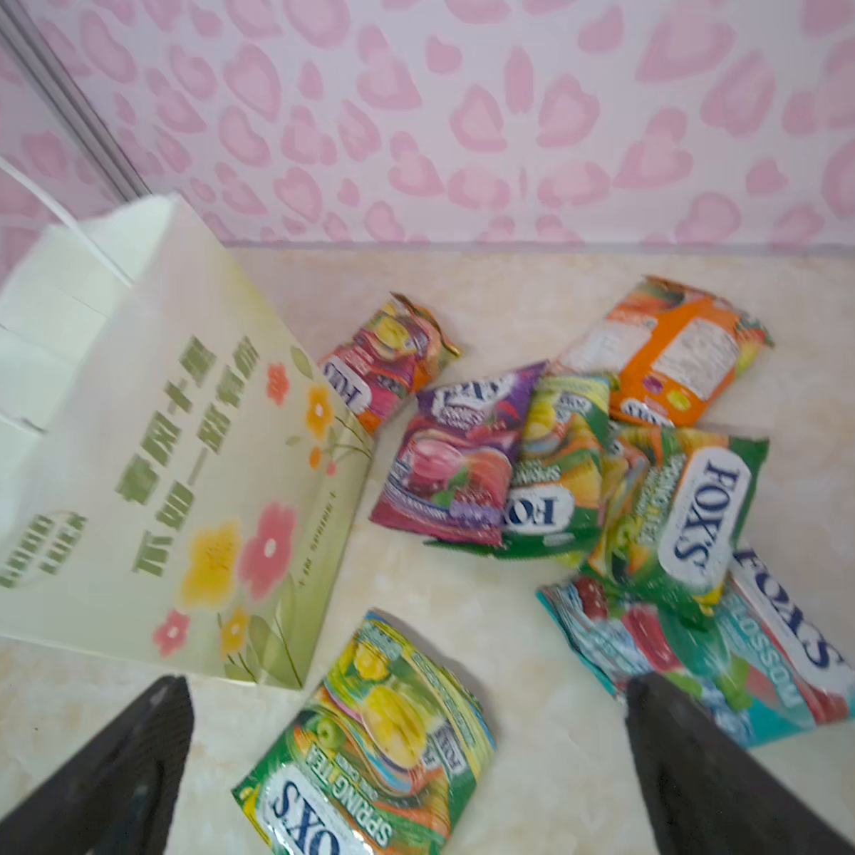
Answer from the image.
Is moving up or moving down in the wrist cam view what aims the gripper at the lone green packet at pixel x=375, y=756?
down
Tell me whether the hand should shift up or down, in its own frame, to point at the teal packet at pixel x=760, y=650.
down
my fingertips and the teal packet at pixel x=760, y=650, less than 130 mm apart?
no
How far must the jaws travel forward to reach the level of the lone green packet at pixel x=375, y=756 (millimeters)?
132 mm
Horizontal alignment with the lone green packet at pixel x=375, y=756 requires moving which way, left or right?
left
